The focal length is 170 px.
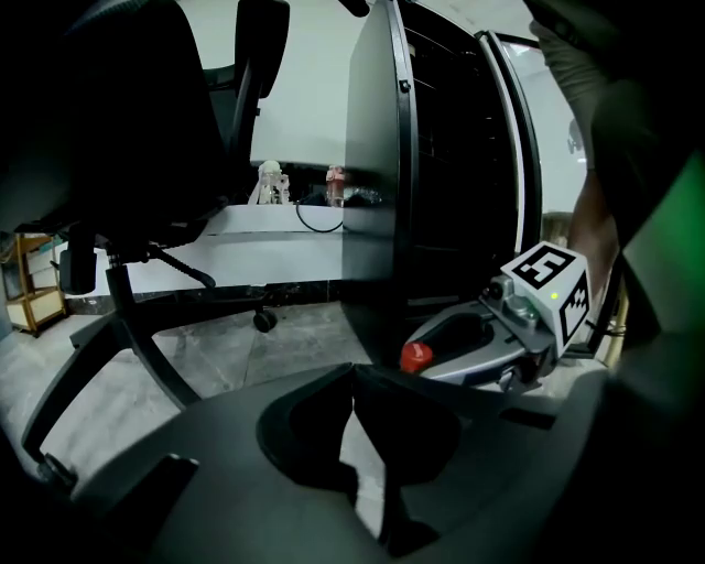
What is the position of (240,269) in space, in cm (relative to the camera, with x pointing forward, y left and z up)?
(54.3, 41.1, 5.0)

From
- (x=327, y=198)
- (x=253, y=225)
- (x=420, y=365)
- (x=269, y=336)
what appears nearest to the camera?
(x=420, y=365)

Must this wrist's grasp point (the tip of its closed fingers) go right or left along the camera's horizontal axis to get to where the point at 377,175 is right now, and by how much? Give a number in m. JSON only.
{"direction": "right", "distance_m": 0.039}

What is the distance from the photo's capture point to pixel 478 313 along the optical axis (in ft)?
0.47

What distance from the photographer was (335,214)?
0.61 metres

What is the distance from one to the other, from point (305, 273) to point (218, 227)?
358mm

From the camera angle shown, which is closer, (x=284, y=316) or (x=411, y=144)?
(x=411, y=144)

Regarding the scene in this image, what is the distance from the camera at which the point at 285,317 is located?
0.56m

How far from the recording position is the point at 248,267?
552 millimetres

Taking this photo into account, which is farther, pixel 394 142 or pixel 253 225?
pixel 253 225

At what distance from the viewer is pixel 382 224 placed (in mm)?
284

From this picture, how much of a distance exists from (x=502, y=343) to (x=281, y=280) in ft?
2.10

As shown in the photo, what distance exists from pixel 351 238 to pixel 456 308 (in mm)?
353

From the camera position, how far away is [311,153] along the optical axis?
2.188 feet

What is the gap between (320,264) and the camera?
643 millimetres

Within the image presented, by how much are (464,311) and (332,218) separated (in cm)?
56.2

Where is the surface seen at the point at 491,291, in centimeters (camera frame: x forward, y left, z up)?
(13.3, -13.4, -0.8)

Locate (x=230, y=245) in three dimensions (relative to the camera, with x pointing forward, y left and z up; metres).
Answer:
(0.511, 0.436, 0.135)

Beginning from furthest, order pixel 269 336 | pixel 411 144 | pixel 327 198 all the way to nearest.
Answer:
pixel 327 198 > pixel 269 336 > pixel 411 144

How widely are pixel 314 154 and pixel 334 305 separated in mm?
717

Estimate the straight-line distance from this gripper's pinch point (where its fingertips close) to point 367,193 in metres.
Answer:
0.34

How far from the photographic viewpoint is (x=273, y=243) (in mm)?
565

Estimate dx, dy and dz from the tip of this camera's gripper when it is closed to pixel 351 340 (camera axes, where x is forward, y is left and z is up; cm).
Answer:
(34.8, 1.1, -11.2)

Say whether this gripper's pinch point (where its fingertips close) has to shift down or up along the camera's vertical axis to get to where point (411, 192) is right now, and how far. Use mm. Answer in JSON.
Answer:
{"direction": "up", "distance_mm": 188}

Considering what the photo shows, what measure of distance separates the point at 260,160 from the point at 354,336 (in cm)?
84.2

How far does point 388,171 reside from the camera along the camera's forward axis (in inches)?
9.84

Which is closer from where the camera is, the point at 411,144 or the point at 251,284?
the point at 411,144
